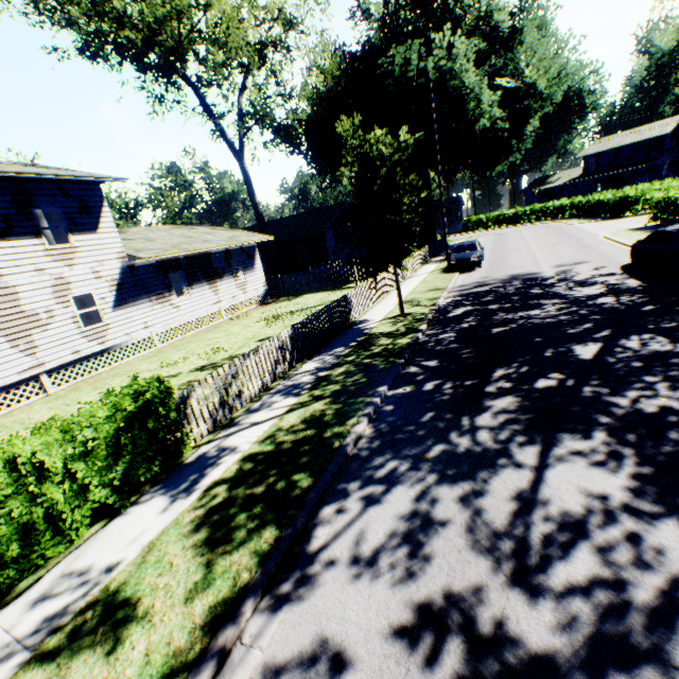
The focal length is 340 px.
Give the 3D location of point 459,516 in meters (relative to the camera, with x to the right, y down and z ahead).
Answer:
(1.57, 2.31, 4.44)

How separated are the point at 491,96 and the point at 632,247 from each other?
23359mm

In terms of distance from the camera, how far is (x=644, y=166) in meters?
45.0

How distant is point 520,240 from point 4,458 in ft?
119

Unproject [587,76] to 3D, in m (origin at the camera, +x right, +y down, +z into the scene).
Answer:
(44.42, -47.08, 60.88)

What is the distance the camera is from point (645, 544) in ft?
11.9

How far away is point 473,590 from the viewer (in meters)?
3.54

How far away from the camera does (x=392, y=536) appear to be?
4.36 meters

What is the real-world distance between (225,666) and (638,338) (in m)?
10.1

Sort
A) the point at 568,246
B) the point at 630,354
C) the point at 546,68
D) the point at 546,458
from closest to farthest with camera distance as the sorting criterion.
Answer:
the point at 546,458, the point at 630,354, the point at 568,246, the point at 546,68

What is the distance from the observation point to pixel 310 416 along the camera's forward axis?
24.7ft

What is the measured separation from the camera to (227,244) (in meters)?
20.8

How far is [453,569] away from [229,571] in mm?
2689

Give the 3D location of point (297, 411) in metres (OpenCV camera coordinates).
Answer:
(-0.98, 1.67, 7.90)

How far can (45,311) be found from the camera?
13.5 meters

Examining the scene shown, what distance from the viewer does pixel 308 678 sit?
312cm

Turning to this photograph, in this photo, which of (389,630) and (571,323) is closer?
(389,630)

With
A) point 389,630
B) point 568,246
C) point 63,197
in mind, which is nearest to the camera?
point 389,630

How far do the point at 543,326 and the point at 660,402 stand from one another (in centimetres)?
464

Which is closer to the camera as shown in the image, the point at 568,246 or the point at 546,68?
the point at 568,246

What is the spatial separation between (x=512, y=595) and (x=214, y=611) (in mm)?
3181

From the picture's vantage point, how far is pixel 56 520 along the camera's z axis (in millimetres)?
4984

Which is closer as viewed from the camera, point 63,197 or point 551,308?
point 551,308
